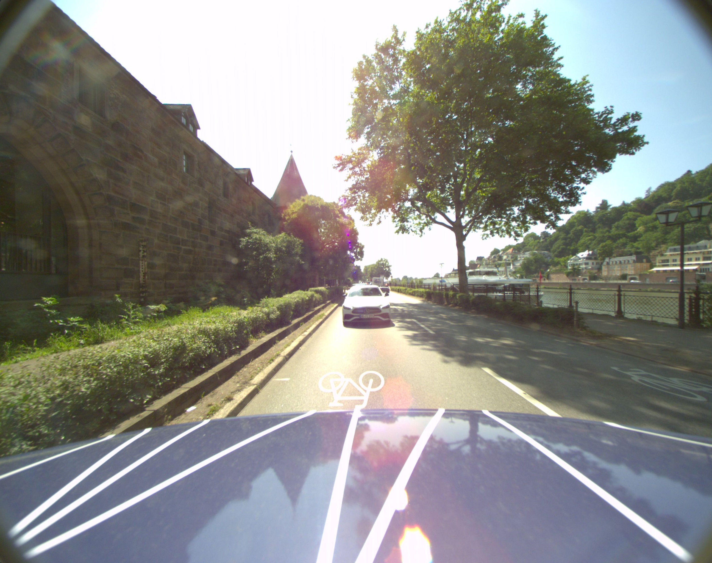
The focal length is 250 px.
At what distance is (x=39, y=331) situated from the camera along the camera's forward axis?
6553 millimetres

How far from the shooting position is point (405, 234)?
28814 mm

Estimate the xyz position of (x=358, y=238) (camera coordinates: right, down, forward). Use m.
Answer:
(0.12, -4.84, 26.53)

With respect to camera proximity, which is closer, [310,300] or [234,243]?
[310,300]

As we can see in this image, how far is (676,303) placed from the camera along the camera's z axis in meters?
8.17

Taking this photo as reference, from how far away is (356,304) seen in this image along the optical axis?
32.2 feet

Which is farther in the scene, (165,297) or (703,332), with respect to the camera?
(165,297)

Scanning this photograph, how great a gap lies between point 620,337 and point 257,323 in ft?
33.8

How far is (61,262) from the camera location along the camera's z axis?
7.78 metres

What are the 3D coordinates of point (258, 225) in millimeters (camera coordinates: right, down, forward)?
(-8544, -5035, 21519)

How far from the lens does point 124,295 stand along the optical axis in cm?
911

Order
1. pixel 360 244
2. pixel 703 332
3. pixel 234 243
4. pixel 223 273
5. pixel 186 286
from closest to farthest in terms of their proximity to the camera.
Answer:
pixel 703 332 < pixel 186 286 < pixel 223 273 < pixel 234 243 < pixel 360 244

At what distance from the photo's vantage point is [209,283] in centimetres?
1389

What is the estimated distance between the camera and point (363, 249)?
2901 cm

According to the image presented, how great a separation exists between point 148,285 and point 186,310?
168cm

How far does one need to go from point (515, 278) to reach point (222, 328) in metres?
42.0

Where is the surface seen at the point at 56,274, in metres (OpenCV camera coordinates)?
(-9.53, -0.31, 7.92)

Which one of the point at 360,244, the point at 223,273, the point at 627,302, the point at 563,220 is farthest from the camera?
the point at 360,244

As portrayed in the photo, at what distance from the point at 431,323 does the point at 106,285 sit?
38.2 ft

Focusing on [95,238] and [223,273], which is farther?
[223,273]

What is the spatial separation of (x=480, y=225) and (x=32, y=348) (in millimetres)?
27046

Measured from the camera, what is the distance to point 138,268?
9.72 meters

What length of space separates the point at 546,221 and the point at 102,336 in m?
24.3
